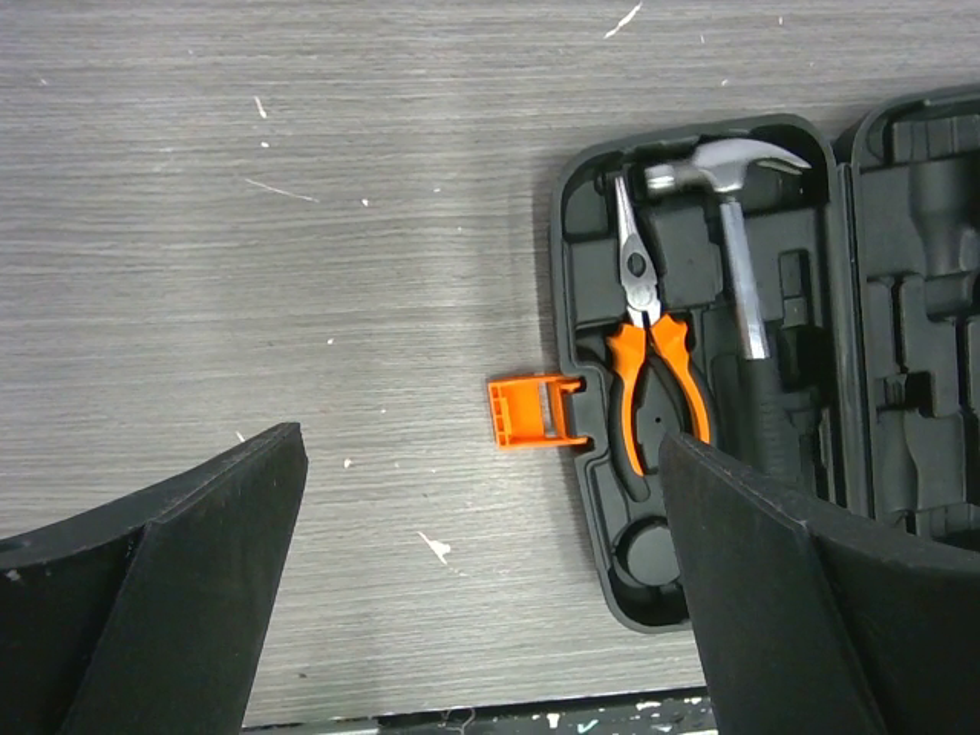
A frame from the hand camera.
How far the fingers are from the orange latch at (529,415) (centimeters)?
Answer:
16.9 cm
